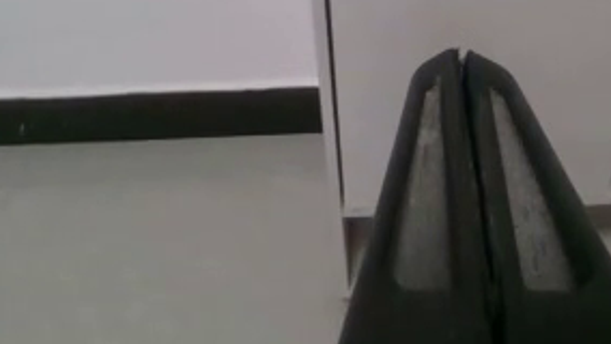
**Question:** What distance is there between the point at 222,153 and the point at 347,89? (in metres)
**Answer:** About 0.393 metres

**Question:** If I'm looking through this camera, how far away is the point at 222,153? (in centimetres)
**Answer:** About 87.7 centimetres

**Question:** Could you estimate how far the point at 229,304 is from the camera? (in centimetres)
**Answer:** About 74.4 centimetres

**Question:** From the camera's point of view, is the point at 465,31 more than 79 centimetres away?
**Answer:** No

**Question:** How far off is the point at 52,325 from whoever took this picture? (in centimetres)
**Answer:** About 75.4 centimetres

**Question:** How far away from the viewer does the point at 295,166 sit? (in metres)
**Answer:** About 0.853 metres

